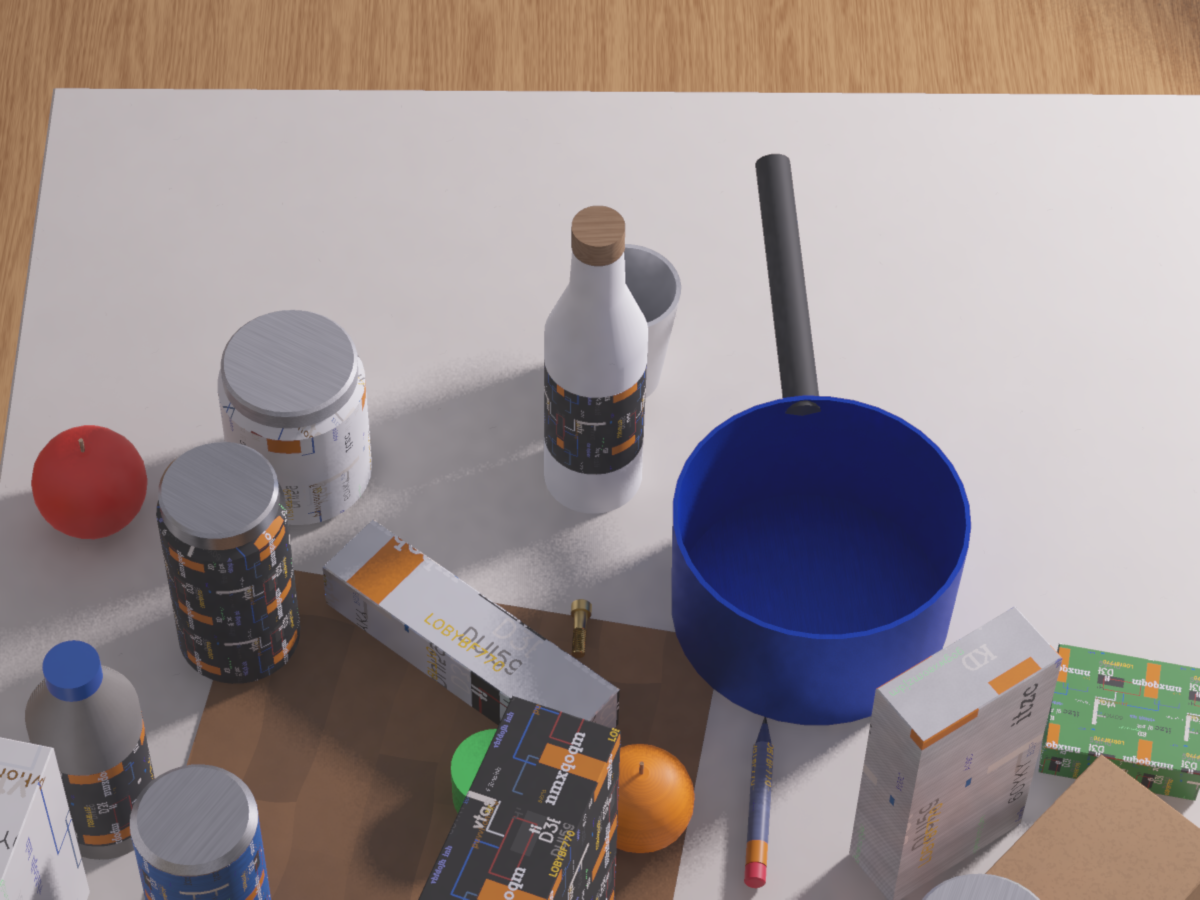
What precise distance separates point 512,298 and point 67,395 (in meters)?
0.287

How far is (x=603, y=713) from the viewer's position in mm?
1704

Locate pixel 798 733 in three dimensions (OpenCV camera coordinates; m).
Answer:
(0.114, 0.163, 1.735)

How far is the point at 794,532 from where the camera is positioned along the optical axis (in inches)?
71.37

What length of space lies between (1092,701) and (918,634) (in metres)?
0.112

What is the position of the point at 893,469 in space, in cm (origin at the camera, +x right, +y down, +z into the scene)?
(17.4, 1.2, 178.4)

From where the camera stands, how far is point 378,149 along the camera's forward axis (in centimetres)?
200.1

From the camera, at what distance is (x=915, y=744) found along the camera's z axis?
1.540 metres

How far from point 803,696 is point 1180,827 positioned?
0.222 meters

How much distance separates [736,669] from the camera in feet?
5.623

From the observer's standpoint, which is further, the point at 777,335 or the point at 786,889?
the point at 777,335

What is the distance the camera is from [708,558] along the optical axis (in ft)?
5.908

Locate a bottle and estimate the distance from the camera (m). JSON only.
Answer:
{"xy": [595, 373], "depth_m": 1.716}

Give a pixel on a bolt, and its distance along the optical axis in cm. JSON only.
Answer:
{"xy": [580, 625], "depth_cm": 176.3}

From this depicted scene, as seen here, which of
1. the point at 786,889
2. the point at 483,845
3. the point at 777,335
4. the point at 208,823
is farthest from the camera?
the point at 777,335

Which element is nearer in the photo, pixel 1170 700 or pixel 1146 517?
pixel 1170 700

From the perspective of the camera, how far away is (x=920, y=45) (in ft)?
10.193

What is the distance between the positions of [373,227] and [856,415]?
37.8 centimetres

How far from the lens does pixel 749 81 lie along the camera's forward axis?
307.3 centimetres
